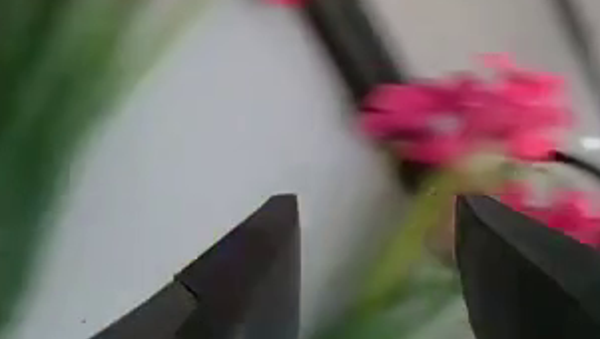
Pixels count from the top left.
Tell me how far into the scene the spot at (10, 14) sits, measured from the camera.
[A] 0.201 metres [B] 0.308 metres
A
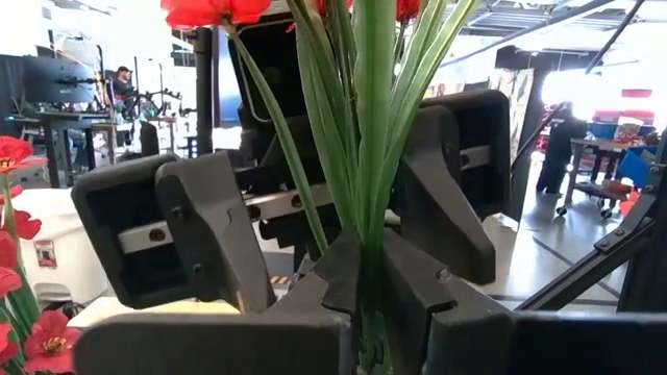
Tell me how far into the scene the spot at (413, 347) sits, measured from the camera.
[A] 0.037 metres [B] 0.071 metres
B
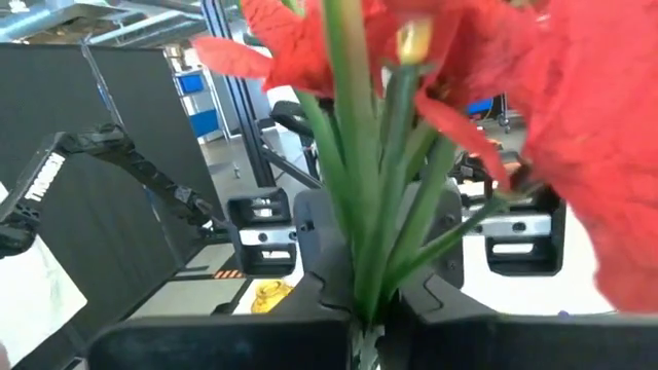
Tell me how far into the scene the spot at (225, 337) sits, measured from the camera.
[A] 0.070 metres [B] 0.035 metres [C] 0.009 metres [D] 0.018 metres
B
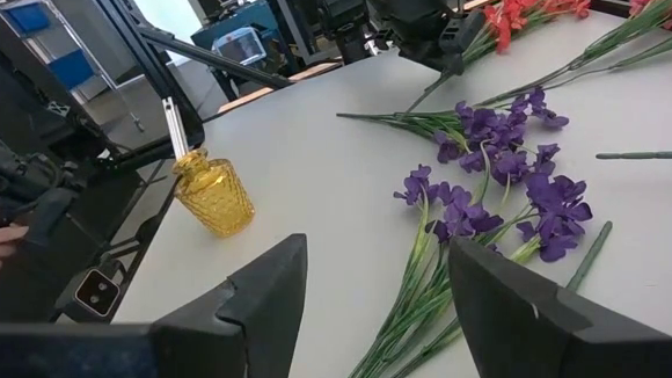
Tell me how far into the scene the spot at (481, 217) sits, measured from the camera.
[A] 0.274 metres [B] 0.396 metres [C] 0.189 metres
A
